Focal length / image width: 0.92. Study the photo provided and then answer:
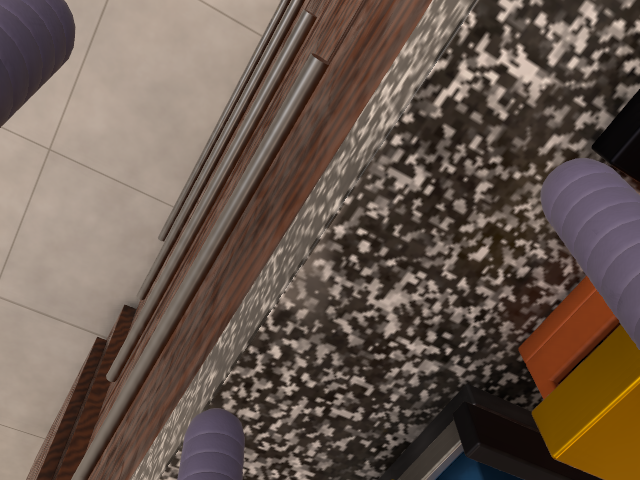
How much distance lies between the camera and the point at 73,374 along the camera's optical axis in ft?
5.058

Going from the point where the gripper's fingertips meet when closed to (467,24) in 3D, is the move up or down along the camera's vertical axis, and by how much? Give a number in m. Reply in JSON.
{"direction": "up", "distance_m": 0.091}

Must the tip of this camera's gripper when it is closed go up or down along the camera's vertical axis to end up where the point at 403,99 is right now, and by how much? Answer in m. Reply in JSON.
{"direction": "up", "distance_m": 0.064}

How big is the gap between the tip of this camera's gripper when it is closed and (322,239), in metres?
0.164

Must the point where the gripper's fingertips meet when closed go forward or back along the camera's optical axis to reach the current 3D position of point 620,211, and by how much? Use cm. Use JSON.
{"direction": "back", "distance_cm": 3.2}

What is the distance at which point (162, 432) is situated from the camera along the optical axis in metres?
0.440

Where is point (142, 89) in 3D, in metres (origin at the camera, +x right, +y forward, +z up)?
(-0.353, 1.181, 0.300)

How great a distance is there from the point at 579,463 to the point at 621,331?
2.41 inches

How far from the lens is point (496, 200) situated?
299 mm

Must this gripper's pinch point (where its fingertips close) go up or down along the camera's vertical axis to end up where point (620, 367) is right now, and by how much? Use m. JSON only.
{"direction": "down", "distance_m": 0.055}

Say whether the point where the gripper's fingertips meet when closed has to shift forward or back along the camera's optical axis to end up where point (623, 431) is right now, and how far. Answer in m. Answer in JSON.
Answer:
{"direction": "forward", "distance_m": 0.111}

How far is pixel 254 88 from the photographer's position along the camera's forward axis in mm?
829

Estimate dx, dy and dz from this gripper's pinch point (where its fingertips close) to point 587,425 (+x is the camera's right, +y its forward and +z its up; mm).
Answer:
(121, 110, -80)

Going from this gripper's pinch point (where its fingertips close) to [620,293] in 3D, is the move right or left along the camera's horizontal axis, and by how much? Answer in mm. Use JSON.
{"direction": "right", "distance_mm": 60}

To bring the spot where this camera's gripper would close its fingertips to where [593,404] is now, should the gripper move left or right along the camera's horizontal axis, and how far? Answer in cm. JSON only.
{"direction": "right", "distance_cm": 12.5}

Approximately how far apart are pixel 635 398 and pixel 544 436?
4.5 cm

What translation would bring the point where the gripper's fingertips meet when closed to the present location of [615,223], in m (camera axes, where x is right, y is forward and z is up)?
(0.062, -0.033, 0.001)

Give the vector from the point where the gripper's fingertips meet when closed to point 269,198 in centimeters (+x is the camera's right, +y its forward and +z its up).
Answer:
(-3.5, 36.7, 3.4)

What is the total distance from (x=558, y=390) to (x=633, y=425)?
33 mm

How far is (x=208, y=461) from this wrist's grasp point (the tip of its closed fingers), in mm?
62
